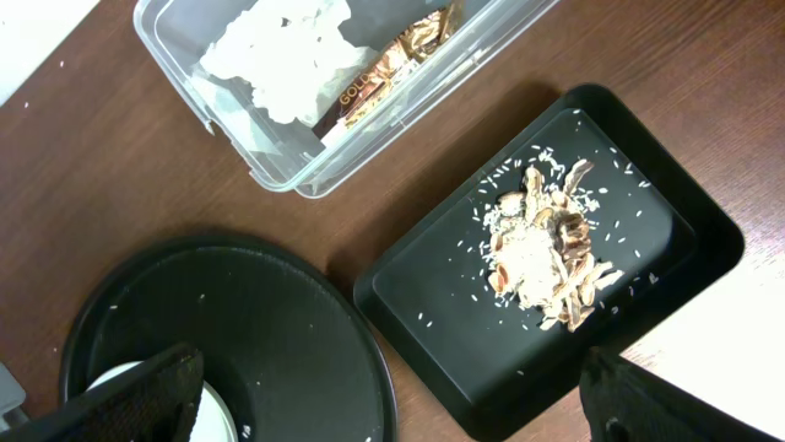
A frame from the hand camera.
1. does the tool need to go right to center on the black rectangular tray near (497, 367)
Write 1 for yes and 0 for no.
1
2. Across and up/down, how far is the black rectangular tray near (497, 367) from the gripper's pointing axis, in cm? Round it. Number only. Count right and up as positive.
(10, -21)
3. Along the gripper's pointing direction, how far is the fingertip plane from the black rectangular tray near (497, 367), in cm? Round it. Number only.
21
